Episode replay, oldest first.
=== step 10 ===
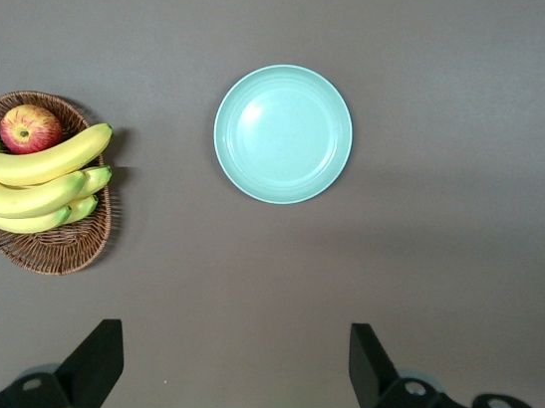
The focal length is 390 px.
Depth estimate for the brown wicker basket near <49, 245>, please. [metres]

0.605 m

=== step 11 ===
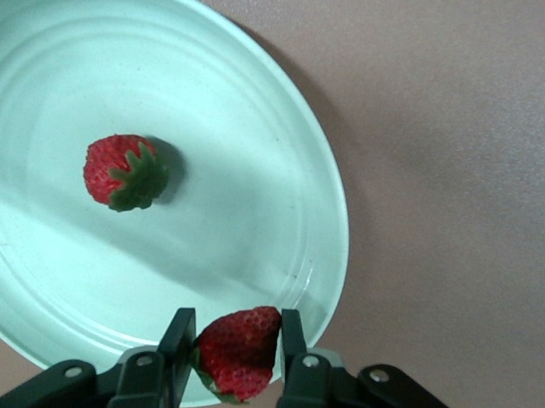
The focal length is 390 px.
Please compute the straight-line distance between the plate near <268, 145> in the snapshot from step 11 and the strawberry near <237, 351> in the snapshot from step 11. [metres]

0.078 m

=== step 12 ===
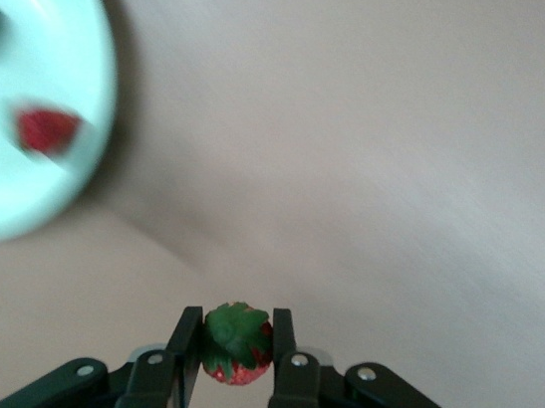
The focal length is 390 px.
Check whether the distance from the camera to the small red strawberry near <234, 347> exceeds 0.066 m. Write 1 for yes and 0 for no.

1

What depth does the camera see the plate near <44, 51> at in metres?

0.213 m

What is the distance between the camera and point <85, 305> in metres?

0.250 m

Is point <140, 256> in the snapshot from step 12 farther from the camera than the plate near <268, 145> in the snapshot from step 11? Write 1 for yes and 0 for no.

1

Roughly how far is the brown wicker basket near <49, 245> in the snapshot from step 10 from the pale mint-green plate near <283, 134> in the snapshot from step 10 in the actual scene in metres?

0.411 m

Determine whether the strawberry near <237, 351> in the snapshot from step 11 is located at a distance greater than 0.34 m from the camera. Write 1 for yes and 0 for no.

0

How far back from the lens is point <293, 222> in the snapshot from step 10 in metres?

0.604 m

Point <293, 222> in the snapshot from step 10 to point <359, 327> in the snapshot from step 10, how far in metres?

0.459 m

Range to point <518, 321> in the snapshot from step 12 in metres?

0.243 m

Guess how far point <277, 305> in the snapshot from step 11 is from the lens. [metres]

0.178 m

